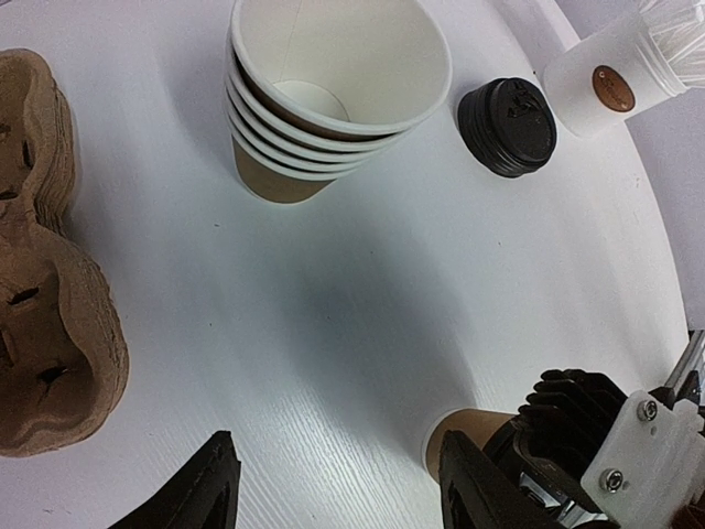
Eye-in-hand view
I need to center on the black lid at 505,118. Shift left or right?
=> right
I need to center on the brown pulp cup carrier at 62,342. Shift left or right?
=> left
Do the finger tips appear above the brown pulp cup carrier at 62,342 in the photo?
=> no
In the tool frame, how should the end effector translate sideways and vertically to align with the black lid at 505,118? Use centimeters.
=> 13.7 to the right and 7.4 up
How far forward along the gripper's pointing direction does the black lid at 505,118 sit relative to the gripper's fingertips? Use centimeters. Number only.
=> 24.3
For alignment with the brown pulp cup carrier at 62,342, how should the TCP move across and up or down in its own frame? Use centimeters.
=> 15.3 to the left and 2.3 down
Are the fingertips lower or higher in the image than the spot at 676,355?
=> lower
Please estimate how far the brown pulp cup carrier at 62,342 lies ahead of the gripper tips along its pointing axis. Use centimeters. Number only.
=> 6.4
